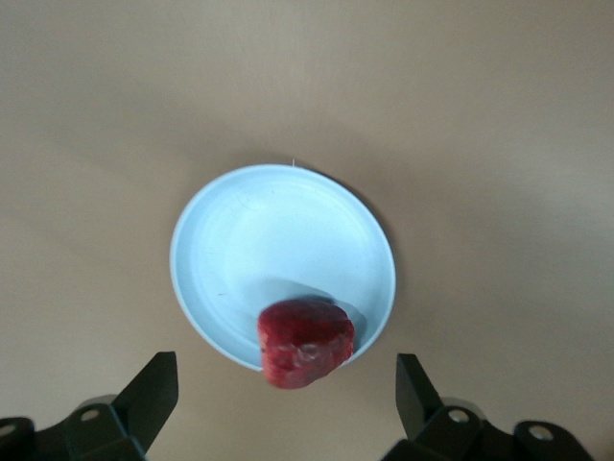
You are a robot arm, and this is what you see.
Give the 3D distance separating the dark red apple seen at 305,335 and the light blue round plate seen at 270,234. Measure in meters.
Straight line: 0.091 m.
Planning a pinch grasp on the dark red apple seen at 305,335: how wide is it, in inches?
Roughly 3.0 in.
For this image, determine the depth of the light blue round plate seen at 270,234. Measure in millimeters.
Looks like 328 mm.
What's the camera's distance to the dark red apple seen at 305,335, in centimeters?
30.3 cm.
